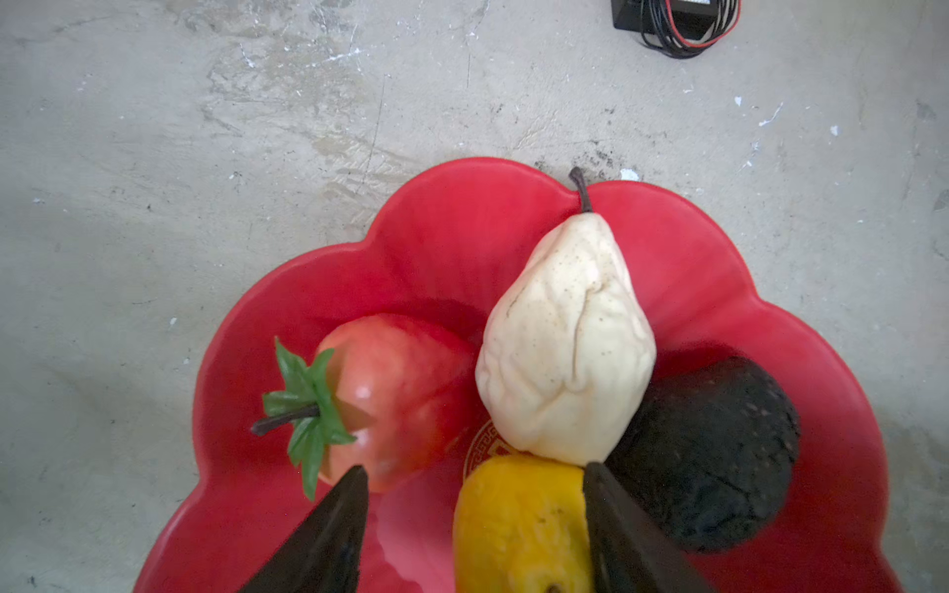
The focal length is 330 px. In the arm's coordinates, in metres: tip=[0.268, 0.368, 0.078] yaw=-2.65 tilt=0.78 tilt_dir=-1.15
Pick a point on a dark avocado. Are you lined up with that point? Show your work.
Dark avocado: pixel (719, 451)
Spot straight below the gripper: (466, 475)
Error right in the image ~ 0.086 m
Error up in the image ~ 0.006 m
Image right, in the arm's axes = (cos(yaw), sin(yaw)) = (cos(-2.65), sin(-2.65)) = (-0.882, -0.472)
Image up, in the arm's axes = (-sin(yaw), cos(yaw)) = (0.472, -0.882)
Move = error right * image right + error up * image up = 0.086 * (-0.882, -0.472) + 0.006 * (0.472, -0.882) = (-0.073, -0.046) m
Goal = tip + move = (0.268, 0.368) + (-0.073, -0.046) = (0.195, 0.322) m
Distance to move = sqrt((-0.073)**2 + (-0.046)**2) = 0.086 m
Lined up (within 0.02 m)? 0.086 >= 0.02, so no
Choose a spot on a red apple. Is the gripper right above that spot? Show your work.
Red apple: pixel (406, 391)
Spot straight below the gripper: (466, 475)
Error right in the image ~ -0.020 m
Error up in the image ~ 0.024 m
Image right, in the arm's axes = (cos(yaw), sin(yaw)) = (cos(-2.65), sin(-2.65)) = (-0.882, -0.472)
Image up, in the arm's axes = (-sin(yaw), cos(yaw)) = (0.472, -0.882)
Move = error right * image right + error up * image up = -0.020 * (-0.882, -0.472) + 0.024 * (0.472, -0.882) = (0.029, -0.012) m
Goal = tip + move = (0.268, 0.368) + (0.029, -0.012) = (0.297, 0.356) m
Distance to move = sqrt(0.029**2 + (-0.012)**2) = 0.031 m
Lined up (within 0.02 m)? 0.031 >= 0.02, so no
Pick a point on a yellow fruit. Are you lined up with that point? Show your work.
Yellow fruit: pixel (518, 524)
Spot straight below the gripper: (466, 475)
Error right in the image ~ 0.013 m
Error up in the image ~ -0.009 m
Image right, in the arm's axes = (cos(yaw), sin(yaw)) = (cos(-2.65), sin(-2.65)) = (-0.882, -0.472)
Image up, in the arm's axes = (-sin(yaw), cos(yaw)) = (0.472, -0.882)
Move = error right * image right + error up * image up = 0.013 * (-0.882, -0.472) + (-0.009) * (0.472, -0.882) = (-0.016, 0.002) m
Goal = tip + move = (0.268, 0.368) + (-0.016, 0.002) = (0.252, 0.370) m
Distance to move = sqrt((-0.016)**2 + 0.002**2) = 0.016 m
Lined up (within 0.02 m)? 0.016 < 0.02, so yes
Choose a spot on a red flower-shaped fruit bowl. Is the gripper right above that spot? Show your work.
Red flower-shaped fruit bowl: pixel (719, 287)
Spot straight below the gripper: (466, 475)
Error right in the image ~ 0.108 m
Error up in the image ~ 0.065 m
Image right, in the arm's axes = (cos(yaw), sin(yaw)) = (cos(-2.65), sin(-2.65)) = (-0.882, -0.472)
Image up, in the arm's axes = (-sin(yaw), cos(yaw)) = (0.472, -0.882)
Move = error right * image right + error up * image up = 0.108 * (-0.882, -0.472) + 0.065 * (0.472, -0.882) = (-0.065, -0.108) m
Goal = tip + move = (0.268, 0.368) + (-0.065, -0.108) = (0.203, 0.260) m
Distance to move = sqrt((-0.065)**2 + (-0.108)**2) = 0.126 m
Lined up (within 0.02 m)? 0.126 >= 0.02, so no
